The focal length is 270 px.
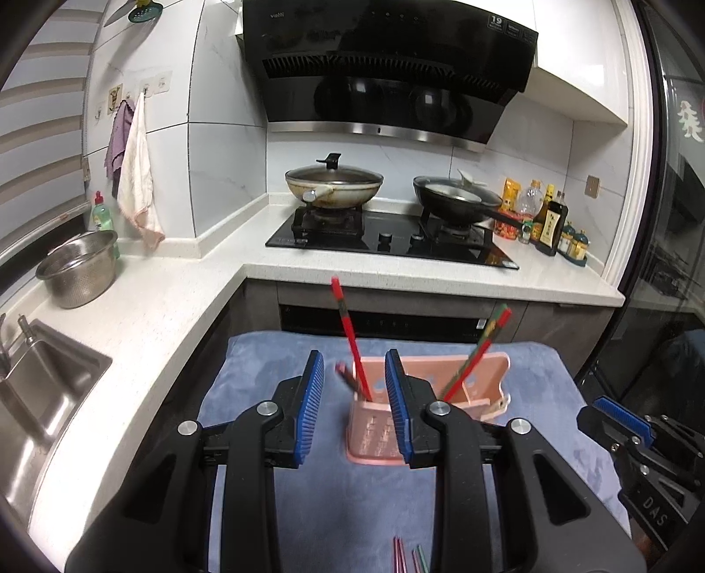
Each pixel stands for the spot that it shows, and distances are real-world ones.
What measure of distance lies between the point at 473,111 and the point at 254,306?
3.319ft

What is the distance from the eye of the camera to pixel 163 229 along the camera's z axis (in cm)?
60.1

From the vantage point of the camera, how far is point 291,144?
3.345ft

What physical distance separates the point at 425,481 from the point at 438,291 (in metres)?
0.463

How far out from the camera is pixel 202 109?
1.655 ft

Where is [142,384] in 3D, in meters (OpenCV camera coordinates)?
(-0.306, 0.143, 0.287)

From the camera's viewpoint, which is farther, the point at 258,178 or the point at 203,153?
the point at 258,178

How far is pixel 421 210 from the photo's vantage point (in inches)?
43.56

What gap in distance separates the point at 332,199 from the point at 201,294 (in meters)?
0.451

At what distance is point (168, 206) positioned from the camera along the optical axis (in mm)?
569

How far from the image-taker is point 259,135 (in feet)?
3.026

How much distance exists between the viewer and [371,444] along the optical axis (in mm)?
275

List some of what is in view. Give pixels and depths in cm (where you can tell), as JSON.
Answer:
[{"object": "L-shaped white counter", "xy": [146, 318], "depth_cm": 41.1}, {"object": "sink", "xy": [39, 388]}, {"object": "pink slotted holder", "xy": [372, 440], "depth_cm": 26.9}, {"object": "blue cloth", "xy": [264, 366], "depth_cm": 43.2}, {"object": "steel bowl", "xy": [79, 269]}]

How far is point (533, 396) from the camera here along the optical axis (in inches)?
15.35

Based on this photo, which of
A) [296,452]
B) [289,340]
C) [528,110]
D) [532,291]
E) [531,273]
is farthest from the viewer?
[528,110]

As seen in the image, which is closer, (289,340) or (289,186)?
(289,340)

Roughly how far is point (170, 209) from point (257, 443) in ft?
2.381

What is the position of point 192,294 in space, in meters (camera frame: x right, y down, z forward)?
(-0.337, 0.017, 0.496)
